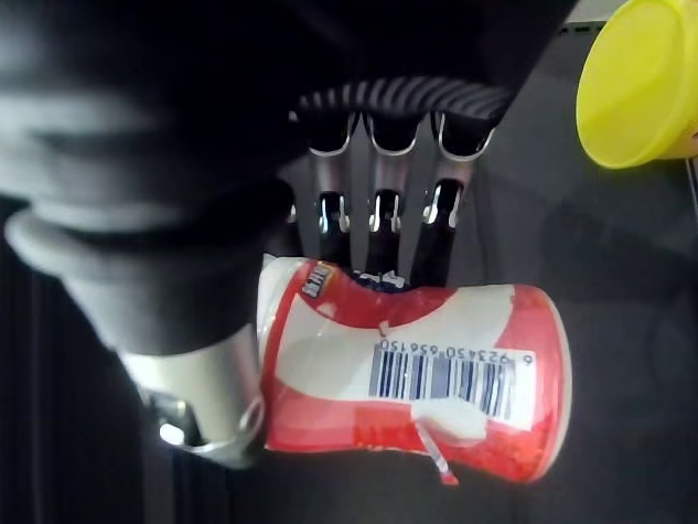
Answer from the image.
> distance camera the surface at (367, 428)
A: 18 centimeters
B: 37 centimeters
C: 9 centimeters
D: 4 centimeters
C
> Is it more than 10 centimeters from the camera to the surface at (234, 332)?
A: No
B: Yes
A
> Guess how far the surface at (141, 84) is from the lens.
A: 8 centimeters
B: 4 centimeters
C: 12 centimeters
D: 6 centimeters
B
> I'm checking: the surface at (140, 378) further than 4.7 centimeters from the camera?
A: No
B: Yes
B
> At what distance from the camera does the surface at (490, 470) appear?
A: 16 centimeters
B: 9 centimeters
B
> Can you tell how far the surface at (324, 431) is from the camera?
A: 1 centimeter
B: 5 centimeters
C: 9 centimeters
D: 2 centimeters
C
